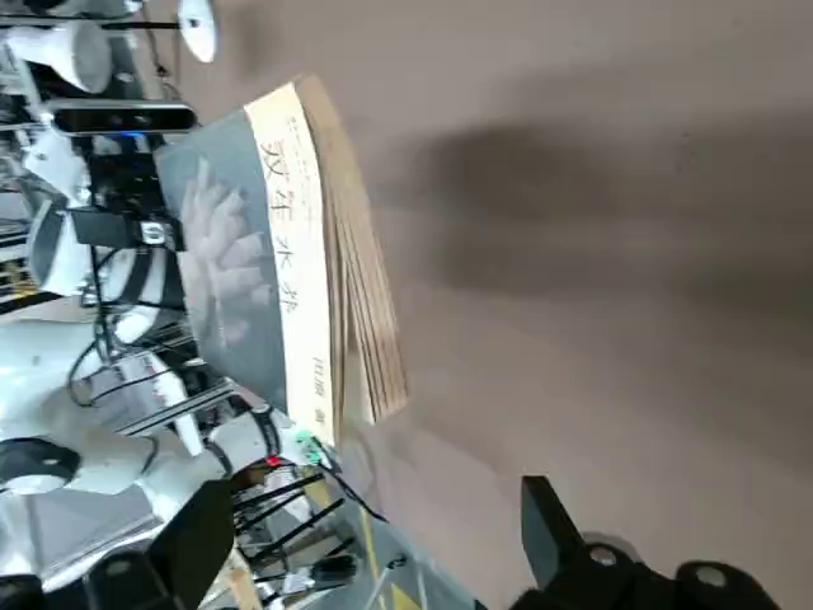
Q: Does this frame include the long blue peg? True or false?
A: False
